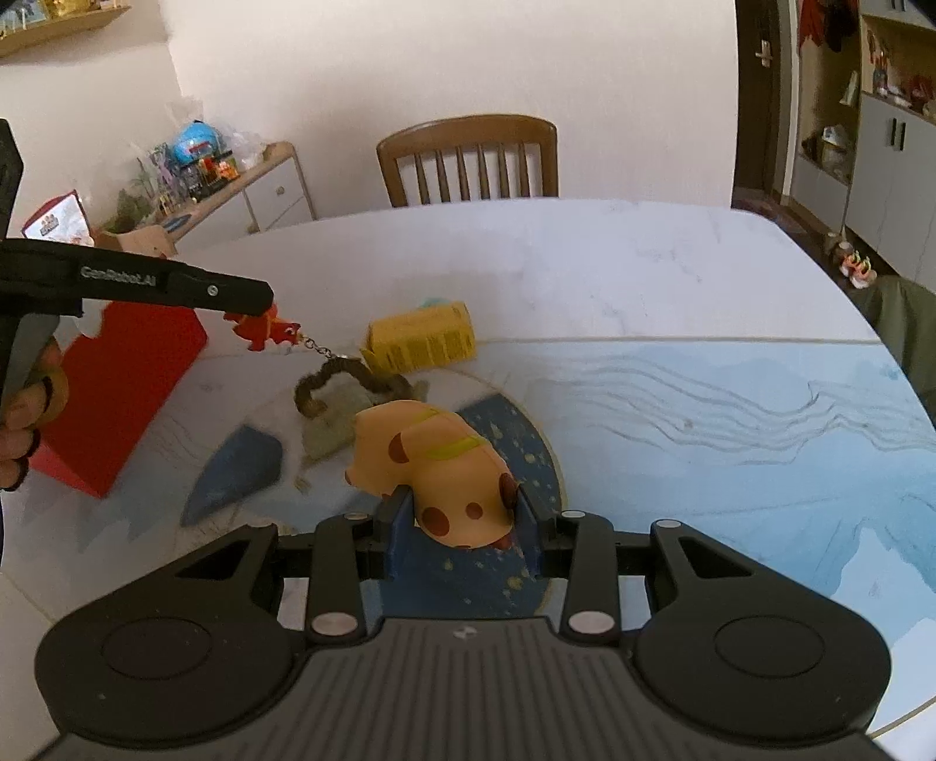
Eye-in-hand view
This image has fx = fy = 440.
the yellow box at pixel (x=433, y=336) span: 77 mm.
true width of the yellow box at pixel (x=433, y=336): 40 mm.
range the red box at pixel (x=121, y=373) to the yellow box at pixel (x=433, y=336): 270 mm.
